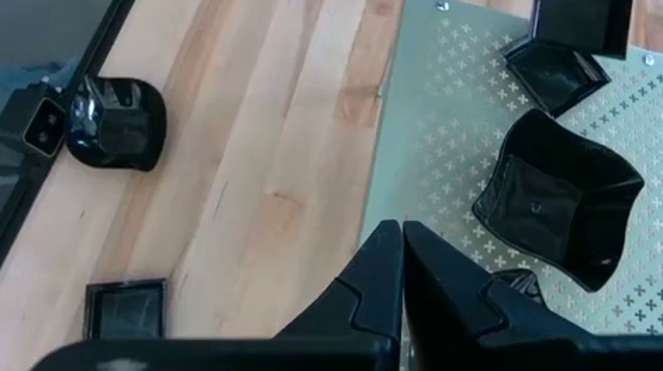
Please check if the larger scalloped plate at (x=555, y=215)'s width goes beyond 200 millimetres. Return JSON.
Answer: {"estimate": false}
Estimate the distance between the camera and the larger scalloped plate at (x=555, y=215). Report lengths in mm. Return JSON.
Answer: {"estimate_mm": 300}
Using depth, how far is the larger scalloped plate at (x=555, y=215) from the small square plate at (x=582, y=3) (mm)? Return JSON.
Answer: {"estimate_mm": 138}
